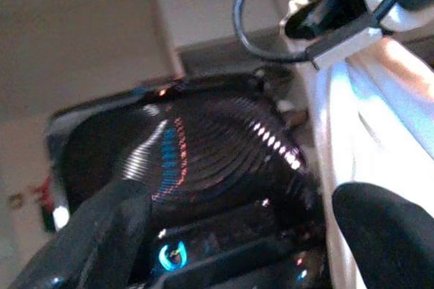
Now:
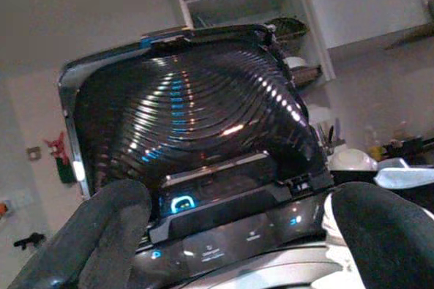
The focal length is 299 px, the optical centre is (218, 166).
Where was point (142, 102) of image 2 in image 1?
[133, 151]
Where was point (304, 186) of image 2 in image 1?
[306, 236]
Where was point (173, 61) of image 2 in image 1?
[166, 109]
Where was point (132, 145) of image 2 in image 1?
hidden
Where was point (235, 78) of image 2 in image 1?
[231, 126]
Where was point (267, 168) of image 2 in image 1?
[267, 217]
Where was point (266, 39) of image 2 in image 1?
[259, 87]
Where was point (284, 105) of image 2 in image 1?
[283, 152]
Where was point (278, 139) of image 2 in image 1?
[278, 187]
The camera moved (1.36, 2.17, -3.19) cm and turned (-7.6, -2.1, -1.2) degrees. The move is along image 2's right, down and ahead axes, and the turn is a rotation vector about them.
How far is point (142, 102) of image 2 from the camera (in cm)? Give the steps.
Match in image 1: (133, 151)
Lens distortion: small
Without the rotation = (133, 151) rotated by (7.6, 2.1, 1.2) degrees = (144, 109)
Shift in y = 109 − 102 = 7 px, too small to triangulate
Depth ≈ 57.5 cm
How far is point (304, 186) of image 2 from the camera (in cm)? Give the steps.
Match in image 1: (306, 236)
Lens distortion: small
Without the rotation = (306, 236) rotated by (7.6, 2.1, 1.2) degrees = (315, 198)
Shift in y = 198 − 186 = 12 px
Pixels from centre = 198 − 166 = 32 px
Depth = (focal length × move down − pixels from centre × move ahead) ÷ shift = (299 × 2.17 − 32 × (-3.19)) ÷ 12 = (648.83 − (-102.08)) ÷ 12 = 750.91 ÷ 12 = 62.6 cm
